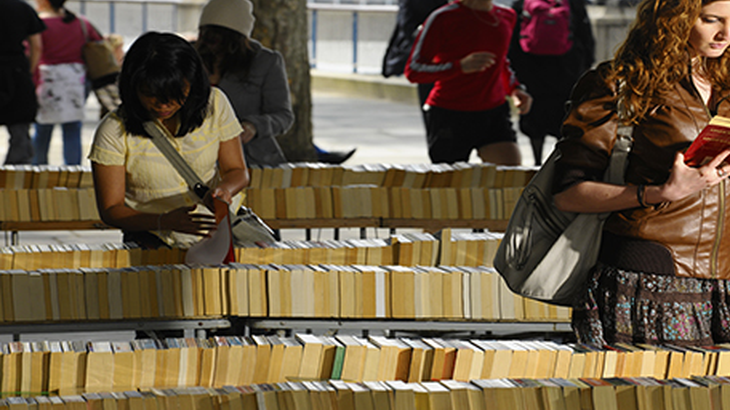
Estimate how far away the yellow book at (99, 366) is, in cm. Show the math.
Opposite edges: (101, 341), (98, 392)
Real size ≈ 13.1 cm
Size in pixels = sqrt((101 - 98)^2 + (392 - 341)^2) = 51 px
Focal length ≈ 2400 px
Depth = focal length * real size / size in pixels = 2400 * 13.1 / 51 = 616.5 cm
